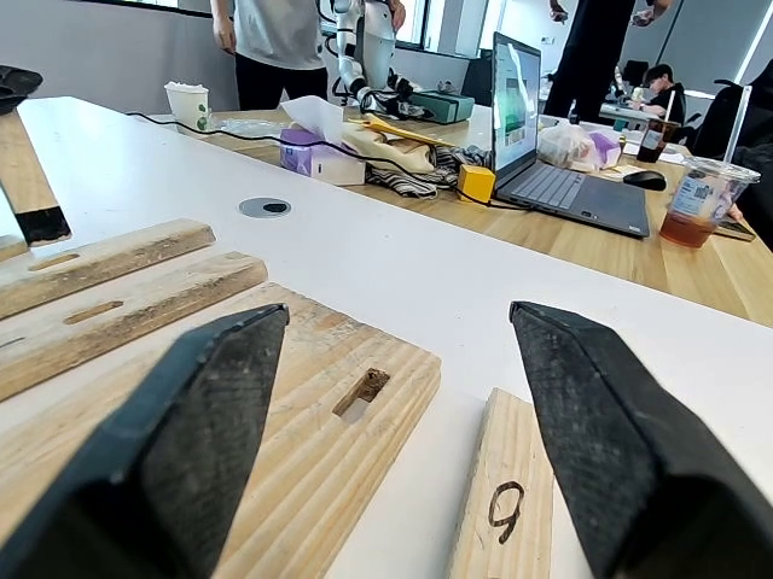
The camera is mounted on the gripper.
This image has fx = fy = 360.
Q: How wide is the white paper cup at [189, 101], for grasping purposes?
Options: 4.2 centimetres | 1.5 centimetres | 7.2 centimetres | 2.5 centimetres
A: 7.2 centimetres
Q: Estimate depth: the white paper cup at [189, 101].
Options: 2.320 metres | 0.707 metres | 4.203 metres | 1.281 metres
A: 0.707 metres
